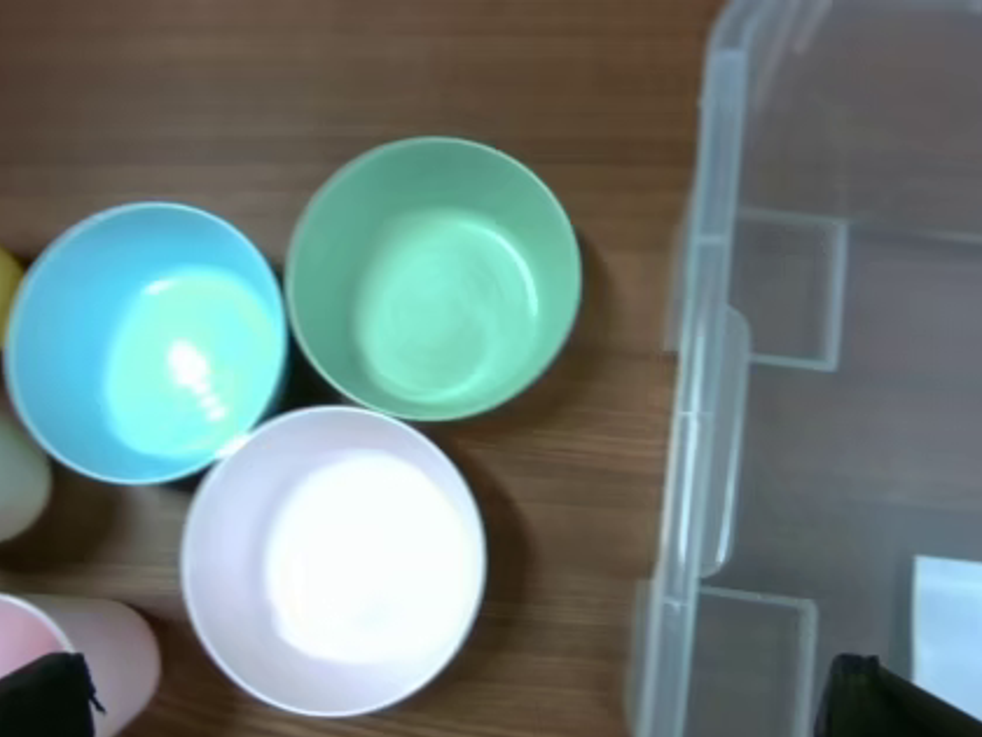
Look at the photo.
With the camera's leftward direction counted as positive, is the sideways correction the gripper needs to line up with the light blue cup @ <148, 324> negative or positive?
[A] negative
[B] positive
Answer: B
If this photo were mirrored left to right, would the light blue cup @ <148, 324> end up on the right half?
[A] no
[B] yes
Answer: B
